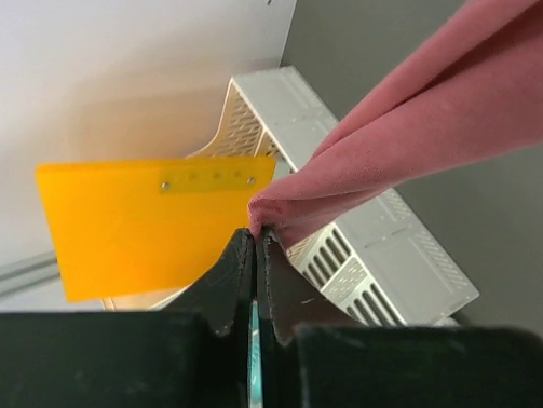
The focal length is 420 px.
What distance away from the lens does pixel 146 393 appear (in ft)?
0.10

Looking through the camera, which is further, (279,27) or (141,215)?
(279,27)

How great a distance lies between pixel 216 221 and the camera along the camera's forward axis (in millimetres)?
467

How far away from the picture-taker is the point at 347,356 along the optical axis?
33 millimetres

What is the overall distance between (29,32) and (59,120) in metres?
0.10

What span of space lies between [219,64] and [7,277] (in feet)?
1.27

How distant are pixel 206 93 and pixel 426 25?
0.854ft

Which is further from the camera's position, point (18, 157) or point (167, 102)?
point (167, 102)

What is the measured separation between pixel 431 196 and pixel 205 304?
359 mm

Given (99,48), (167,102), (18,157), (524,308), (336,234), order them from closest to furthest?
(524,308) < (99,48) < (18,157) < (167,102) < (336,234)

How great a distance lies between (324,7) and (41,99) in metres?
0.31

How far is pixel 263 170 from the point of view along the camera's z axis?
0.43 m

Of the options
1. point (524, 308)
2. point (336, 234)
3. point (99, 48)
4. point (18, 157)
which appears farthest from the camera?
point (336, 234)

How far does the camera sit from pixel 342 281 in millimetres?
455

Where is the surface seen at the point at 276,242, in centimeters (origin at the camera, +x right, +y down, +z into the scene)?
(0.1, 1.1, 12.7)

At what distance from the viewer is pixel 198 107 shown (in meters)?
0.51

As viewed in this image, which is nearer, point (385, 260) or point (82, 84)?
point (385, 260)

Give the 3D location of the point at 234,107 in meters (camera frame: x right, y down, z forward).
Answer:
(-0.045, -0.118, 0.510)

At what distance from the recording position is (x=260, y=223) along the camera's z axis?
5.44 inches

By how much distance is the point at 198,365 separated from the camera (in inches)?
1.57

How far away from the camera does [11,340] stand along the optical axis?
0.108 ft

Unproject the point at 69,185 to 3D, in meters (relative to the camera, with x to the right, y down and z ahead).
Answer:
(-0.183, -0.017, 0.372)
